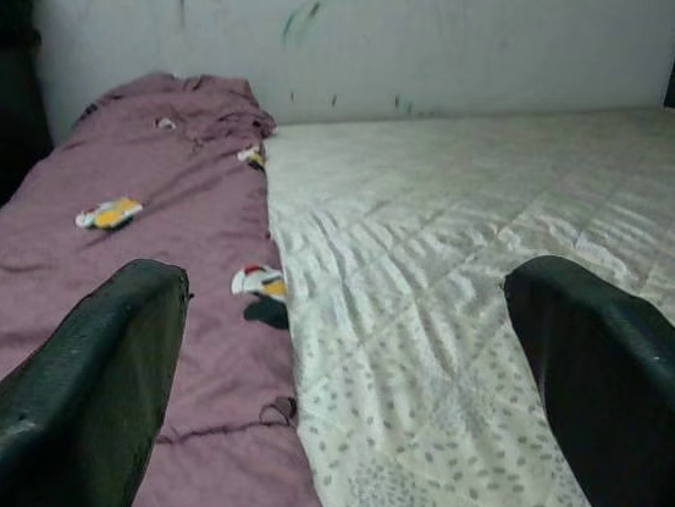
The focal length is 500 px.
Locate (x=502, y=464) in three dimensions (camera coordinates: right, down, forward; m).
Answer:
(0.112, 0.143, 0.342)

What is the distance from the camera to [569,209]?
2.497 feet

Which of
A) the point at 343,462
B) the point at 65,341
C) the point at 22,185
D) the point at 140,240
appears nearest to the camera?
the point at 65,341

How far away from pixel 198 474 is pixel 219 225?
40.0cm

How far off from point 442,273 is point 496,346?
14.2 centimetres

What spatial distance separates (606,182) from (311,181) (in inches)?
20.19

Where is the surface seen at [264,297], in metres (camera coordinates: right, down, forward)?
(-0.074, 0.044, 0.496)

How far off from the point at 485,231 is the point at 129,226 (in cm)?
49.2

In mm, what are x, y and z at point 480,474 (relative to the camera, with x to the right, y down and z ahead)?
(95, 147, 335)

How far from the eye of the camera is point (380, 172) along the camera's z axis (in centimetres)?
93.8

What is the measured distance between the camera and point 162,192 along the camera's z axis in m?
0.780

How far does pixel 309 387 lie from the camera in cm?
41.2

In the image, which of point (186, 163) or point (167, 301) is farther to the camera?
point (186, 163)

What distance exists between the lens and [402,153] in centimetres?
106.4

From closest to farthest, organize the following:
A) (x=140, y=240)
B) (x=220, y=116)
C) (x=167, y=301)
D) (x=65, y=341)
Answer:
(x=65, y=341) < (x=167, y=301) < (x=140, y=240) < (x=220, y=116)

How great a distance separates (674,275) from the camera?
0.576 m

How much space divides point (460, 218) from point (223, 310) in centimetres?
41.0

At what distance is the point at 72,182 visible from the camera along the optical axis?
0.830 metres

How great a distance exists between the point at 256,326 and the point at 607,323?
15.50 inches

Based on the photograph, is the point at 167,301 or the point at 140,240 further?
the point at 140,240

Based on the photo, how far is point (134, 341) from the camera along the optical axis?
72 mm

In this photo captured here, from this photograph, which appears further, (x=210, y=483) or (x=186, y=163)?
(x=186, y=163)

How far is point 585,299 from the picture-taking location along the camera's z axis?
0.262ft
